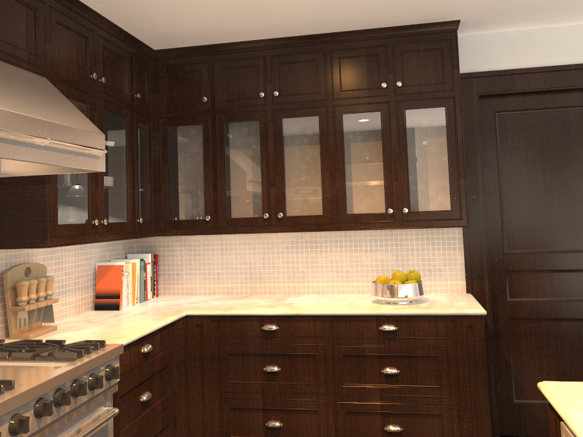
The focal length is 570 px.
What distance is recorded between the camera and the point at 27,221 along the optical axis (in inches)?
103

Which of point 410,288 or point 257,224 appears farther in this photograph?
point 257,224

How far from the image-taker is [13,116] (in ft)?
6.32

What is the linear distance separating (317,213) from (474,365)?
1.23 m

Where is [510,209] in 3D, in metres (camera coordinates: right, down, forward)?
(1.43, -0.06, 3.74)

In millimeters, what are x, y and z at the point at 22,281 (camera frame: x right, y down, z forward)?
(-1276, 295, 2719)

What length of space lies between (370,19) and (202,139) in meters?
1.31

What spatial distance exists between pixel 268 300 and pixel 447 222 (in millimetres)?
1218

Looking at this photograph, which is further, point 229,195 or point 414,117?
point 229,195

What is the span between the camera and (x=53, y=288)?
3.16 metres

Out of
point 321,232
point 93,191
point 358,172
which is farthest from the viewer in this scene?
point 321,232

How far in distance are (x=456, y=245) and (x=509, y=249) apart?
35 cm

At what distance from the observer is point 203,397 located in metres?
3.41

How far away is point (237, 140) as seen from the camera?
368cm

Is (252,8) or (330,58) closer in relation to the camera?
(252,8)

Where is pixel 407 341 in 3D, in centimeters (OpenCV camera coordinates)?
(64, 67, 319)

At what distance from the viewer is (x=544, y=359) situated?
12.2 ft

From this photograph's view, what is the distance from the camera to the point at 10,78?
86.5 inches

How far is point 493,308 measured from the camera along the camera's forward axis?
376cm

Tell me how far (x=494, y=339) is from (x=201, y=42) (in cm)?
270

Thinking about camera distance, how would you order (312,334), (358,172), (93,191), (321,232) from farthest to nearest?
(321,232) → (358,172) → (312,334) → (93,191)

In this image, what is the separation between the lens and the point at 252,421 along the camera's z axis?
3.37 meters

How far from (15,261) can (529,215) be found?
3055 millimetres
